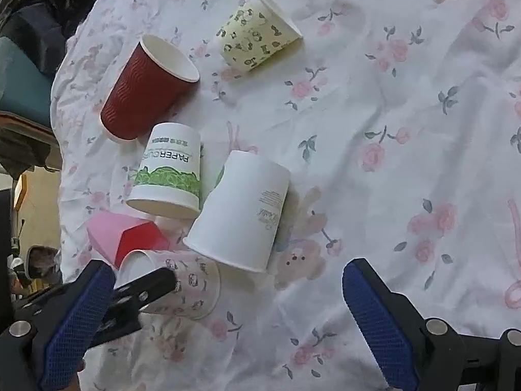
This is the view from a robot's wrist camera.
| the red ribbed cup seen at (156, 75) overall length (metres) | 0.137 |
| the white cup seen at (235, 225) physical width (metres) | 0.056 |
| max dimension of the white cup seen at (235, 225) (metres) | 0.081 |
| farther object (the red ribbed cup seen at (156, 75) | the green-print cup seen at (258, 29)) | red ribbed cup |
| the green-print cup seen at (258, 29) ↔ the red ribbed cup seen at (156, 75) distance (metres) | 0.123 |
